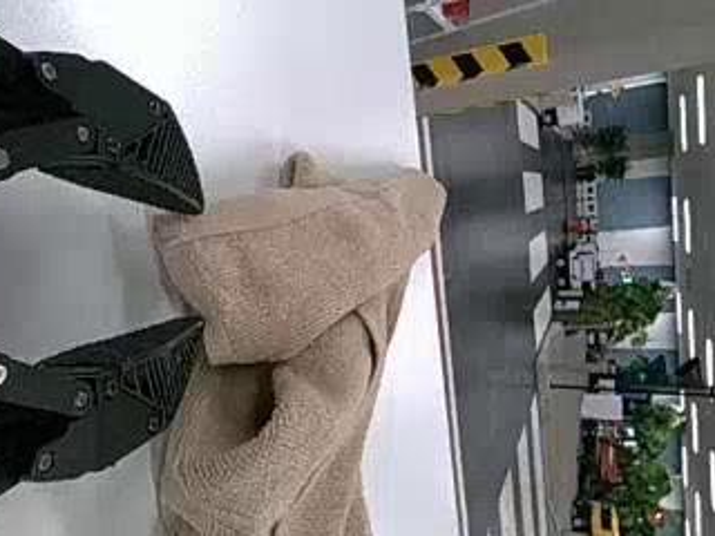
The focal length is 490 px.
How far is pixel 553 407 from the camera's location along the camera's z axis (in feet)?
23.578

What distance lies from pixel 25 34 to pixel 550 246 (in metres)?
9.064

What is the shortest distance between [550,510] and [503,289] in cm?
373.5

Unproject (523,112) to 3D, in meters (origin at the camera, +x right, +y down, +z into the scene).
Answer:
(2.318, -2.164, 6.642)

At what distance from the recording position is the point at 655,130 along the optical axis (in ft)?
30.202

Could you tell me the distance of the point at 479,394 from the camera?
3838 mm

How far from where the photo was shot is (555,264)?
8.993m

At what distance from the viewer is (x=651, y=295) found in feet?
27.798

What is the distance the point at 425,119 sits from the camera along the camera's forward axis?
2.996 metres

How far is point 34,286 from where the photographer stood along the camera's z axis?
7.13 inches

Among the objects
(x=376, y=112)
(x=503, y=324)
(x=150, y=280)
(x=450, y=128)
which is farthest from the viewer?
(x=503, y=324)

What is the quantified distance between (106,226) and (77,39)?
0.241ft

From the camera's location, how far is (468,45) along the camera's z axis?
1.887 metres

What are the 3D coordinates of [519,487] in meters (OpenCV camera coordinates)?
(1.666, 2.264, 4.912)

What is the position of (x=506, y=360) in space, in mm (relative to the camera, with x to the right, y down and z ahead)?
(1488, 928, 4802)

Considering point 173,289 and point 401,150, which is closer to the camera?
point 173,289

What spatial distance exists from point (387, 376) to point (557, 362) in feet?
24.512

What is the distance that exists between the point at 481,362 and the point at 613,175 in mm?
7778

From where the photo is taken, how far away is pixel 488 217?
4.416 m

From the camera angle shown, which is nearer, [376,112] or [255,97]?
[255,97]

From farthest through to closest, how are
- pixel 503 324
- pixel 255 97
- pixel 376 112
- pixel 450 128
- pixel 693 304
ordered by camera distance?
pixel 693 304 > pixel 503 324 > pixel 450 128 > pixel 376 112 > pixel 255 97

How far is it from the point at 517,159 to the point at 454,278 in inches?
126.27

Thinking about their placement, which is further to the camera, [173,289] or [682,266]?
[682,266]
